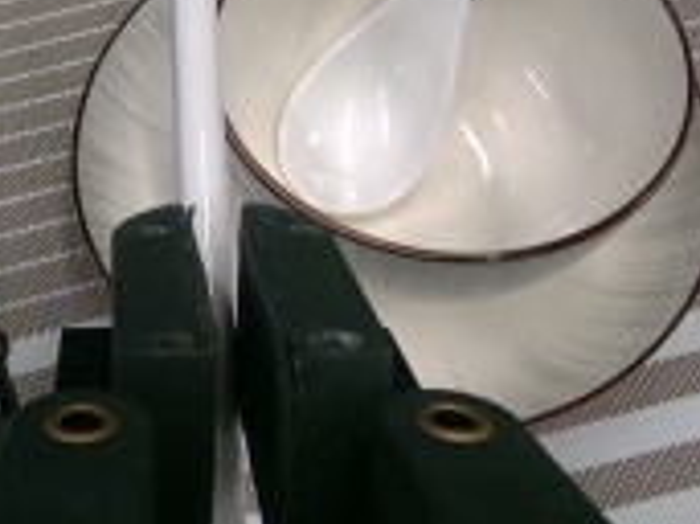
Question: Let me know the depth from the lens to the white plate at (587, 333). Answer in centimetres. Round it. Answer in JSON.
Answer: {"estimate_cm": 26}

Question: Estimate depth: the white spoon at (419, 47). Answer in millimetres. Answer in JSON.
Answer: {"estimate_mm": 258}

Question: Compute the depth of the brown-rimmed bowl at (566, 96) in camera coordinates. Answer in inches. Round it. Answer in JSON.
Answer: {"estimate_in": 10}

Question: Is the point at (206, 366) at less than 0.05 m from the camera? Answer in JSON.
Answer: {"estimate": false}

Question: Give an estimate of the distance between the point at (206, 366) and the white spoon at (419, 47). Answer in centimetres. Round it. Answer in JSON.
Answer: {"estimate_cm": 20}

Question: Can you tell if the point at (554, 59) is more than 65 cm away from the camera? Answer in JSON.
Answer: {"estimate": false}

